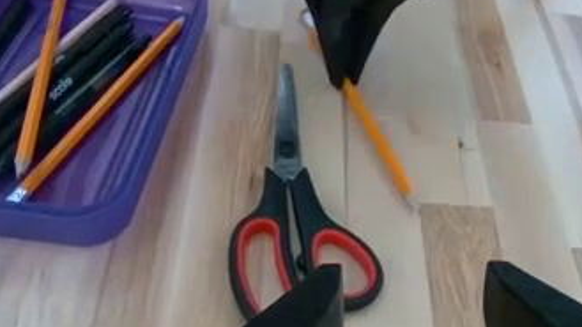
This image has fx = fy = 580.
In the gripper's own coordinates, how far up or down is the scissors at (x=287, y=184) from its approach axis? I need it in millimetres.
Shift 53 millimetres down.
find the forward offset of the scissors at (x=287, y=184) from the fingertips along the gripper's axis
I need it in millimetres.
Approx. 210 millimetres.
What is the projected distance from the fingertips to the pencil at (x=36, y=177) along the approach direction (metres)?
0.182 metres or so.
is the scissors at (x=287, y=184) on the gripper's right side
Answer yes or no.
No.
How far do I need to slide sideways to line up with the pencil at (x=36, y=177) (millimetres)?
Maybe 183 millimetres left.
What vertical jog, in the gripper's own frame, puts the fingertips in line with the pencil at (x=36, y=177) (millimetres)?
You'd move 40 millimetres down.
